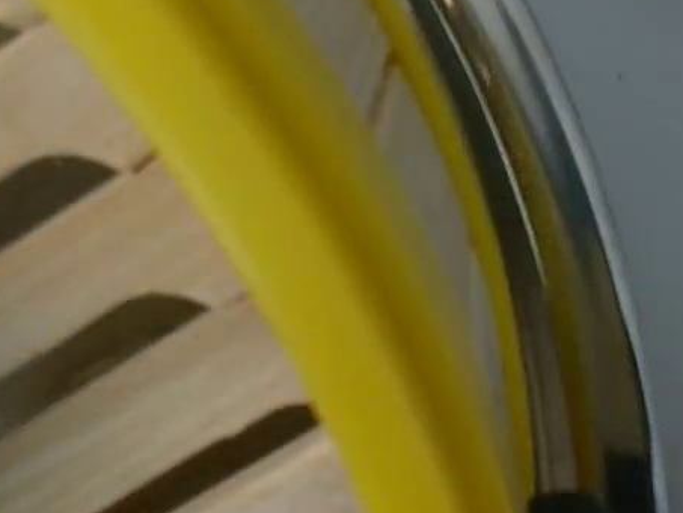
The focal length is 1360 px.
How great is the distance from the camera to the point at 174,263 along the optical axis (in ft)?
0.401

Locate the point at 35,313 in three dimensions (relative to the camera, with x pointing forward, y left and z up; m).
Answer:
(0.126, 0.027, -0.005)

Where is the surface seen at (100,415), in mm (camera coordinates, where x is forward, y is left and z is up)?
(129, 22, -15)

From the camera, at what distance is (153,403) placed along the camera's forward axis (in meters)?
0.128

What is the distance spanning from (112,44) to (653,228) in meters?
0.134

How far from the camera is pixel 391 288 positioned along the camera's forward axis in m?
0.074

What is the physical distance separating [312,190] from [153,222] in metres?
0.052

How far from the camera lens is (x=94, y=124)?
0.391ft

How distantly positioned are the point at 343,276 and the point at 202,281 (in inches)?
1.99

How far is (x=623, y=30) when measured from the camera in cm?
19.5

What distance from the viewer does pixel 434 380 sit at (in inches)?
2.98

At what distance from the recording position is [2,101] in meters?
0.119

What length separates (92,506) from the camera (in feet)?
0.434

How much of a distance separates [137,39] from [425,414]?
2.5cm

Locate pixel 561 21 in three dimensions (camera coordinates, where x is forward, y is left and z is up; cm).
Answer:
(19.6, -3.2, 3.4)

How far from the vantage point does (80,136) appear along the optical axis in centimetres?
12.0
